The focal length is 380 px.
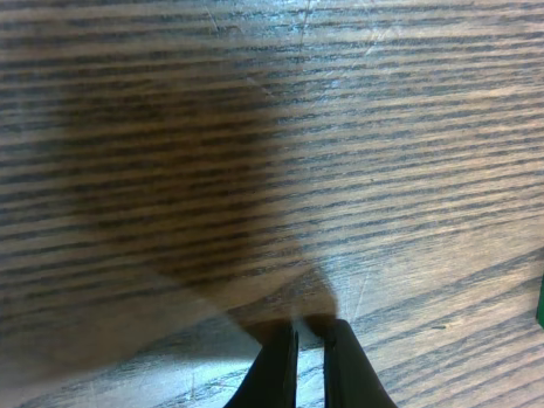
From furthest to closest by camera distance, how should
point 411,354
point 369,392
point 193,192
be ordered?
point 411,354
point 193,192
point 369,392

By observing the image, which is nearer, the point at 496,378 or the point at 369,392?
the point at 369,392

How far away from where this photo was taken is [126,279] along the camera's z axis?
8.4 centimetres

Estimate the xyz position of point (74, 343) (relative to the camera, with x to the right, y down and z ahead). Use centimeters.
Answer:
(-4.3, 3.1, 8.7)

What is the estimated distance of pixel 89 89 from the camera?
0.232ft

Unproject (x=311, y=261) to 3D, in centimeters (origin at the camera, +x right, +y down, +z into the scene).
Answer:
(1.0, 1.4, 9.0)

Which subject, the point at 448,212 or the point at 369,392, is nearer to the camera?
the point at 369,392

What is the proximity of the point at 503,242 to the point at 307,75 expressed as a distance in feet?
0.231

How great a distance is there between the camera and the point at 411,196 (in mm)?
89

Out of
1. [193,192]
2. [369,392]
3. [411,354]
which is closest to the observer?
[369,392]

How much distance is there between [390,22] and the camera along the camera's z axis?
0.075 m

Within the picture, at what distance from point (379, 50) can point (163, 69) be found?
0.140 ft

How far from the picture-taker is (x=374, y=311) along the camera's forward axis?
9.8 centimetres

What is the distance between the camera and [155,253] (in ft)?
0.272

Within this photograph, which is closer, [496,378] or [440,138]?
[440,138]

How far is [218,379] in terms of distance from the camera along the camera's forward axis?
0.317ft

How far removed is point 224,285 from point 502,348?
9.0 centimetres

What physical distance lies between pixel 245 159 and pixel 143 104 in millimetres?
22

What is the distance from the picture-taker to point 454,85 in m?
0.081

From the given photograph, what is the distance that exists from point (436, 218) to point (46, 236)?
87mm

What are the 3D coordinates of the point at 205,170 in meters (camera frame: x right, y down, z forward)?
(-0.013, -0.007, 0.079)

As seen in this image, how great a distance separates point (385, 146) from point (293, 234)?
0.094 ft

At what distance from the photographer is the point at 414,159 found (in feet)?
0.281
